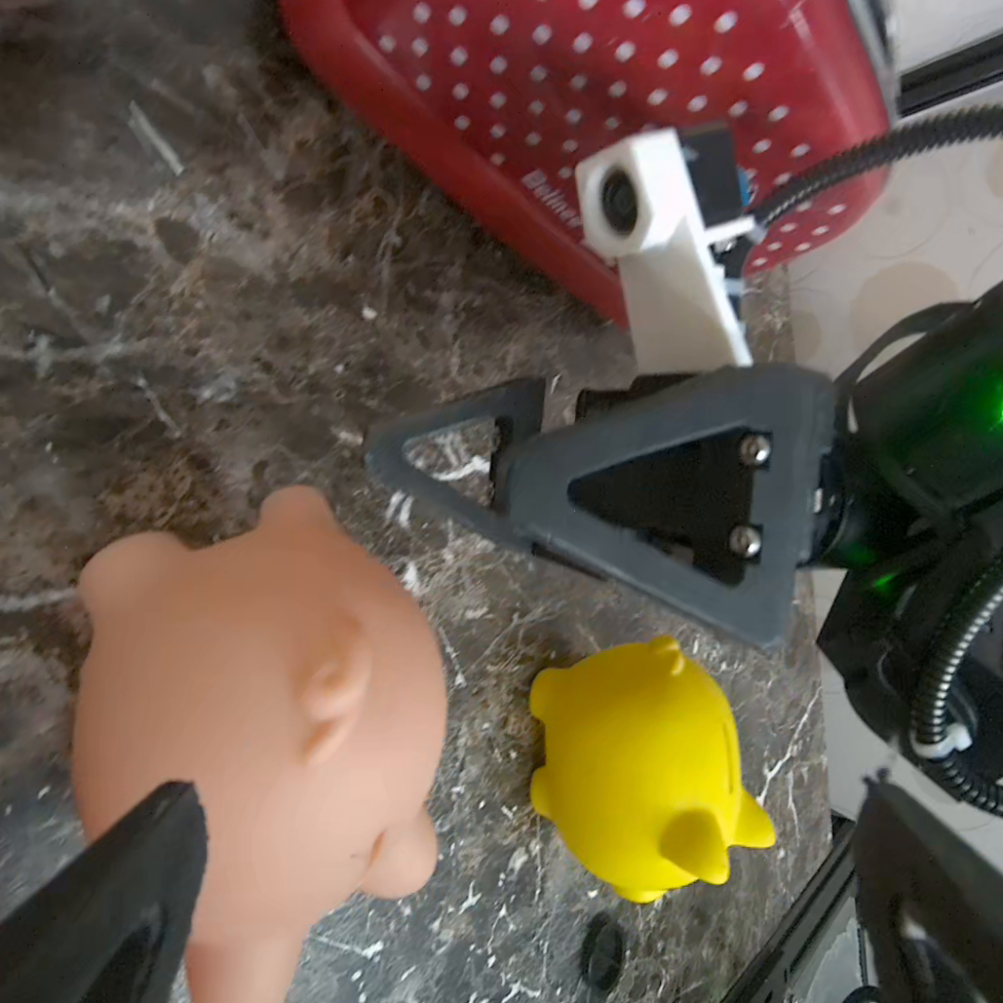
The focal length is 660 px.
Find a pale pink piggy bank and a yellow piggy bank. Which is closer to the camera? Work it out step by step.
Pale pink piggy bank: at (259, 677), depth ≈ 16.3 cm
Yellow piggy bank: at (636, 787), depth ≈ 31.9 cm
Depths: 16.3 < 31.9
Answer: pale pink piggy bank
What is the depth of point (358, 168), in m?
0.315
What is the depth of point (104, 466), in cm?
22.9
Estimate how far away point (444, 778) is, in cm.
32.7
